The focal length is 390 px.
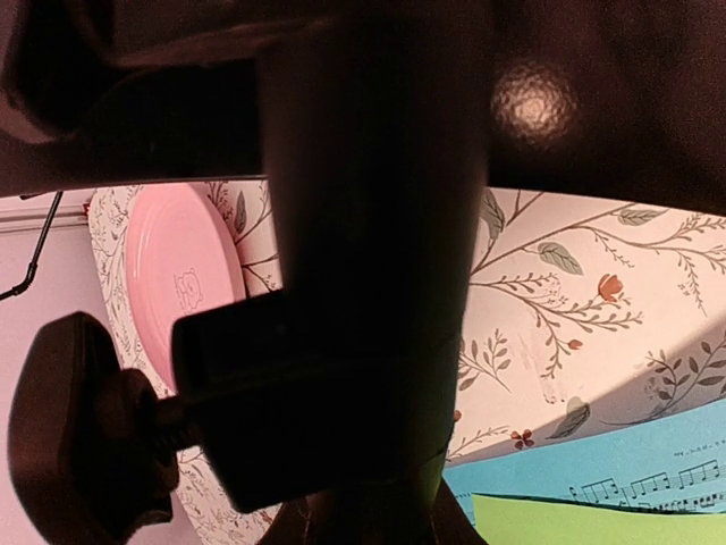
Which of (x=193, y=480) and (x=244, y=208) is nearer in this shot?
(x=244, y=208)

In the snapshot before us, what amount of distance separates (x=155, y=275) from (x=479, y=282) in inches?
12.25

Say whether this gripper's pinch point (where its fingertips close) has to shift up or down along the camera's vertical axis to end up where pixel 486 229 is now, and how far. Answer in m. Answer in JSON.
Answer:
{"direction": "up", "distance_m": 0.071}

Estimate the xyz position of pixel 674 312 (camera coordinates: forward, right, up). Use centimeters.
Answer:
(12.8, 13.3, -1.8)

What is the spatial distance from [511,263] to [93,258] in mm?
655

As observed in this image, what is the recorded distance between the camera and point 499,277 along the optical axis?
173 mm

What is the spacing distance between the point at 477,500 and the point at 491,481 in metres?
0.018

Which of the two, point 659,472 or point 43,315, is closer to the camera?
point 659,472

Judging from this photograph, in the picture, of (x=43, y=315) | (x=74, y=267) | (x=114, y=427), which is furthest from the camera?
(x=74, y=267)

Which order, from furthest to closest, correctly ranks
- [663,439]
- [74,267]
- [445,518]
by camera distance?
[74,267]
[663,439]
[445,518]

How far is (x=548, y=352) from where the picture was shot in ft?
0.537

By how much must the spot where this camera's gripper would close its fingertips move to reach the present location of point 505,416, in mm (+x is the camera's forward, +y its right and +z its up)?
(85, 70, -22)

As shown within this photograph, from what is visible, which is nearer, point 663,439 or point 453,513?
point 453,513

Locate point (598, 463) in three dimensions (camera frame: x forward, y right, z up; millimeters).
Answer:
(142, 109, -90)

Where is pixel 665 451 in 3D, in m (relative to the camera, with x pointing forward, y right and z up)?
(0.117, 0.128, -0.077)

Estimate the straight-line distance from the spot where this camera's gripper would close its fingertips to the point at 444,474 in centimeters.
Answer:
13.2

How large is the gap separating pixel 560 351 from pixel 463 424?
0.067 meters

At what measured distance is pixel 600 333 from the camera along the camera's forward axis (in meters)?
0.149

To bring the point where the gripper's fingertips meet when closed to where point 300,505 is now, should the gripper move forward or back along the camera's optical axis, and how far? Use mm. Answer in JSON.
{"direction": "back", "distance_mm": 28}

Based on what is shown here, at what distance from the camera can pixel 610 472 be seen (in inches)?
5.44

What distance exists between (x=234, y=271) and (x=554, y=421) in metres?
0.219

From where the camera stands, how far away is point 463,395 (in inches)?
7.52

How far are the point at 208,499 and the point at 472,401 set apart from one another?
0.382 metres

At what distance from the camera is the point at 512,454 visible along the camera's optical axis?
174mm

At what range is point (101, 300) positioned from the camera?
0.542 metres

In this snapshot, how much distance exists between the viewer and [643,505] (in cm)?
12.9

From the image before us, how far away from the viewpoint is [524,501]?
0.565 ft
